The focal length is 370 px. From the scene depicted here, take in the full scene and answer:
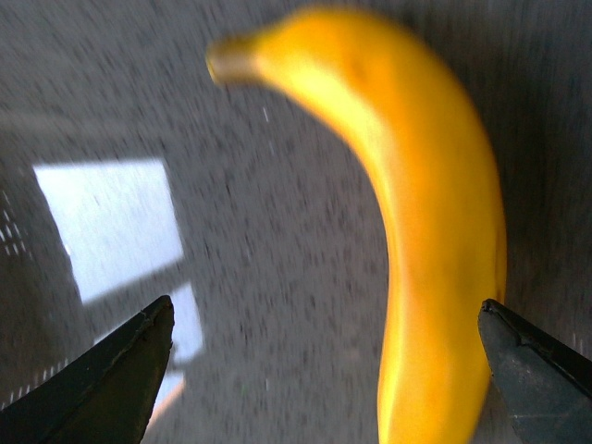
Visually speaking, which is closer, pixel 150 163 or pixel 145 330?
pixel 145 330

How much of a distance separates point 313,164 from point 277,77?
0.040m

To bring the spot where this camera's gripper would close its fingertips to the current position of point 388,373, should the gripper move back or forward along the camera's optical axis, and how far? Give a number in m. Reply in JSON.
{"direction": "forward", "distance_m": 0.033}

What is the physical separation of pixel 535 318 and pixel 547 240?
0.032 m

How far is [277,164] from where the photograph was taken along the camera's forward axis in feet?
0.534

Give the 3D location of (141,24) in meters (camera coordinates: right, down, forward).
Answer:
(-0.071, -0.094, 0.169)

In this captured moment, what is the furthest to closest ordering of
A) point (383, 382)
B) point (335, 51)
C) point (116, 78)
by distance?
point (116, 78)
point (383, 382)
point (335, 51)

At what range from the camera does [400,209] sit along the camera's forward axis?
116mm

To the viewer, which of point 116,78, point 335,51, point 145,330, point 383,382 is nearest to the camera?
point 145,330

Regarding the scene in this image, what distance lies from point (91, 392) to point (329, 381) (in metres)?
0.129

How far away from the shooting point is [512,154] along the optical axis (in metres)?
0.138

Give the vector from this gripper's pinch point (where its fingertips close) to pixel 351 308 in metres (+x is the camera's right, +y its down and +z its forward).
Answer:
(0.017, 0.014, 0.065)

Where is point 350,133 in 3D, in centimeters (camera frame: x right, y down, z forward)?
(1.8, -3.1, 12.2)

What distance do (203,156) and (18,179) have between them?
0.387ft

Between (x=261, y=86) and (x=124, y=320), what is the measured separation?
0.144 meters

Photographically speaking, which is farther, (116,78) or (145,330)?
(116,78)

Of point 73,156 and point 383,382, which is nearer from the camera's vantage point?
point 383,382

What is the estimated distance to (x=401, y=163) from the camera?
11.3 cm

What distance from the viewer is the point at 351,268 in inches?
6.37

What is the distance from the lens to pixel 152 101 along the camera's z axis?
0.174 metres

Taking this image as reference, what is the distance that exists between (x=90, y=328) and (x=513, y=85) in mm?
239

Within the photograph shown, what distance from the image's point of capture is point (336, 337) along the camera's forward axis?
0.169 meters

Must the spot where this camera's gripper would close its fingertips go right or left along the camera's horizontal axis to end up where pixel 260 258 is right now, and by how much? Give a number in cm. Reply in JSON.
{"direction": "left", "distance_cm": 2.5}

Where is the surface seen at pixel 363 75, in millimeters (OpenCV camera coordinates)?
(21, -47, 114)

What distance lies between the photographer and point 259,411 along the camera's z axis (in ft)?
0.617

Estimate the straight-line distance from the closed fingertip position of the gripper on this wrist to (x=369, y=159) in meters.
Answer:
0.051

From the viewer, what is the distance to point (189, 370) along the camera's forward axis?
0.195 m
